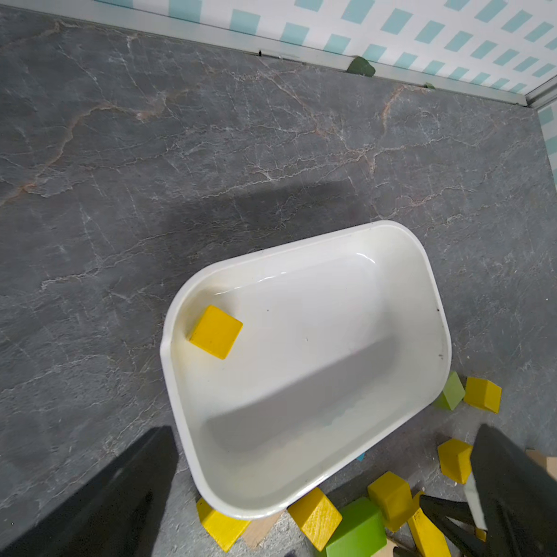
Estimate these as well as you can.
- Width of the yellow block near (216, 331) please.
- 3.0 centimeters
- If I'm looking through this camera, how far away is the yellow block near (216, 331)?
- 23.7 centimeters
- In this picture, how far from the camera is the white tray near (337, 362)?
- 31.3 centimeters
